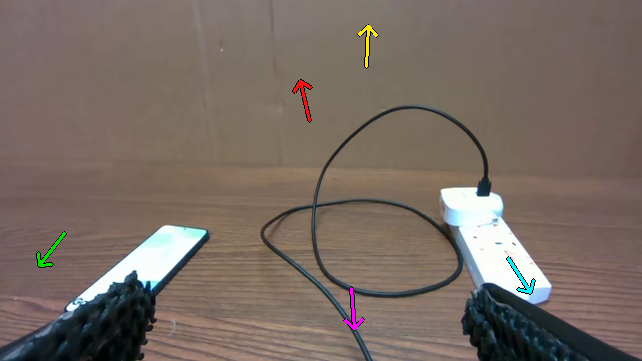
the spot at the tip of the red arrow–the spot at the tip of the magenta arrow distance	44.1 cm
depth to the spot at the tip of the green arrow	40.0 cm
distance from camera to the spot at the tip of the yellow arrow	53.6 cm
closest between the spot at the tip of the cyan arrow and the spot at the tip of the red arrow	the spot at the tip of the cyan arrow
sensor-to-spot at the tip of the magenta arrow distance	27.6 cm
